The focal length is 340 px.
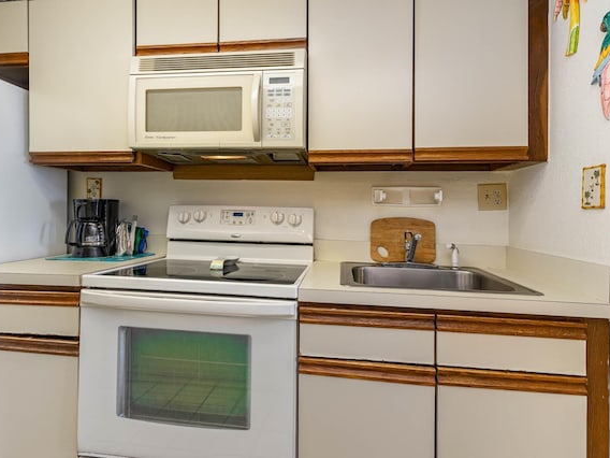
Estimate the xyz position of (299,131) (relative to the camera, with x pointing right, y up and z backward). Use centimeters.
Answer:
(-2, 37, -130)

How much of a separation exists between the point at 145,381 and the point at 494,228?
5.25 feet

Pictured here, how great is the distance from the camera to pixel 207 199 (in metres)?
1.78

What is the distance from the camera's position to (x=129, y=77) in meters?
1.38

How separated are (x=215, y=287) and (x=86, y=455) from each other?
0.77 m

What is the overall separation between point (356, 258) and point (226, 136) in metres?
0.83

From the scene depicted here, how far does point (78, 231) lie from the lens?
1.59 meters

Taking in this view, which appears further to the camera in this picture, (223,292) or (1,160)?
(1,160)

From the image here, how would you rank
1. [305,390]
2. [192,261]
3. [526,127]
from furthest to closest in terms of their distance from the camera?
[192,261] → [526,127] → [305,390]

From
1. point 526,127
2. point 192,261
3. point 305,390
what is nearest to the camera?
point 305,390

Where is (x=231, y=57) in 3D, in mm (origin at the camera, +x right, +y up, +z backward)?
(-297, 689, -1361)

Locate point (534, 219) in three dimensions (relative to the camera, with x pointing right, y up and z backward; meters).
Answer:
(0.89, 0.04, -1.36)

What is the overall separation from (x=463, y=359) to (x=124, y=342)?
113 cm

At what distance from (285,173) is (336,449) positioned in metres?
1.17

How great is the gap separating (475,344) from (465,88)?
36.1 inches

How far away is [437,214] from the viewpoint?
164 cm

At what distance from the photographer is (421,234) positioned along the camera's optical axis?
5.35 feet

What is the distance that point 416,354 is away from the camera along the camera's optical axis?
1.05 meters

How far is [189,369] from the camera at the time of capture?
46.6 inches

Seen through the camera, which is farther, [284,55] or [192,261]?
[192,261]

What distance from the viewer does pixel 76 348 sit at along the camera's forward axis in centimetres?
121

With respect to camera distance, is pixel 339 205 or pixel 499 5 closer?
pixel 499 5

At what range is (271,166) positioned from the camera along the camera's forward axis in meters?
1.71
